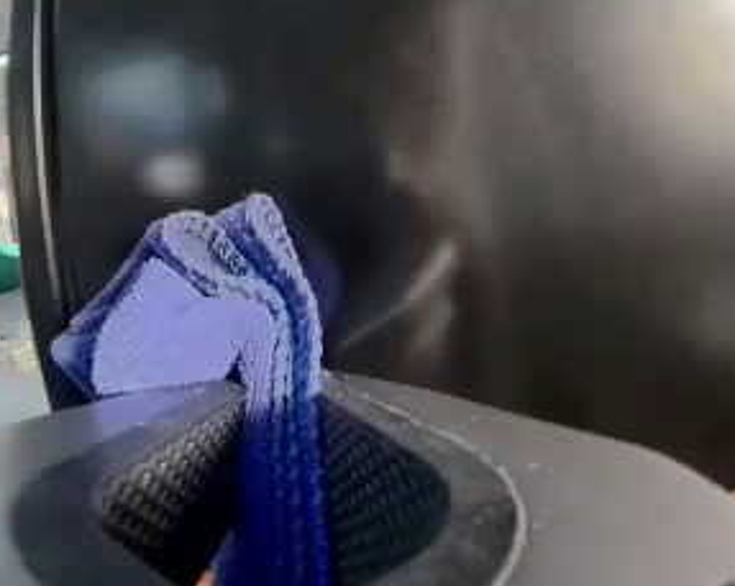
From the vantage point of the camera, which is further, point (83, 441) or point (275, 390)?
point (275, 390)

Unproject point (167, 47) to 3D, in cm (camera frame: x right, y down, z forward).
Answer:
(-5.8, -7.2, 8.8)

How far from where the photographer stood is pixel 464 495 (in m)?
0.07

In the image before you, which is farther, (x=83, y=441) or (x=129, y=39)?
(x=129, y=39)

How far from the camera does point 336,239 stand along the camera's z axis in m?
0.11

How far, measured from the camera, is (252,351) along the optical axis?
0.09 meters

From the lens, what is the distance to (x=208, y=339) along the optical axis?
89 millimetres

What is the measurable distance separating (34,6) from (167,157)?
75 mm

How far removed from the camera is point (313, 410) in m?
0.10

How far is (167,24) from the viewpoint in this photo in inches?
3.38

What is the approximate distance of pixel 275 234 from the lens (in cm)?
9.7

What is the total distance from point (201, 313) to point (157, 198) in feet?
0.14

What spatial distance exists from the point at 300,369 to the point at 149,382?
0.04m

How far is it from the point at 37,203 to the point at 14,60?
0.174ft

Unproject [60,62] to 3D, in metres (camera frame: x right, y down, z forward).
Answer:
(-0.094, -0.067, 0.080)

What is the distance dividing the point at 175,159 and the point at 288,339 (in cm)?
6.2

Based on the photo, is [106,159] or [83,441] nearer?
[83,441]

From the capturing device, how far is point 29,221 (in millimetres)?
96

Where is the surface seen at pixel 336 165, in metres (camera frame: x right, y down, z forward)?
(-0.008, -0.036, 0.104)

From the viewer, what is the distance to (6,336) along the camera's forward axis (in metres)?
2.61

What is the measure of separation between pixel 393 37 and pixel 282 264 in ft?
0.24
